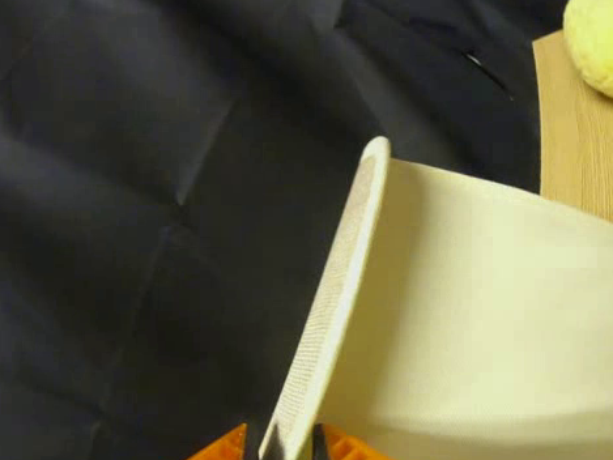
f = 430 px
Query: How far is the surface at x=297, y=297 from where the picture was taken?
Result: 0.638 m.
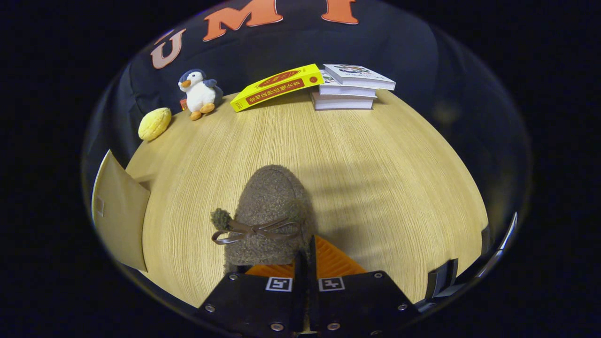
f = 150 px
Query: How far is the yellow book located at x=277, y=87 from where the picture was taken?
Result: 0.315 m.
